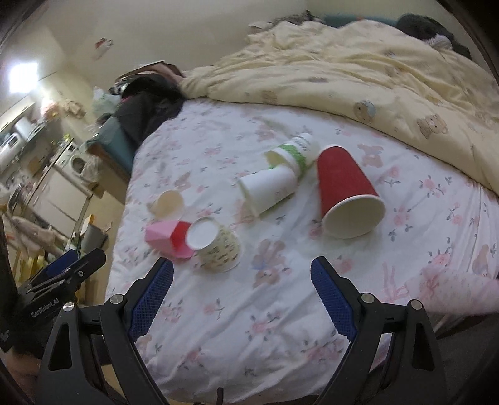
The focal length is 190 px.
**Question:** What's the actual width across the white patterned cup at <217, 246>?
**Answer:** Close to 5.9 cm.

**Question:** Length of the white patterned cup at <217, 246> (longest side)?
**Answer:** 9.0 cm end to end.

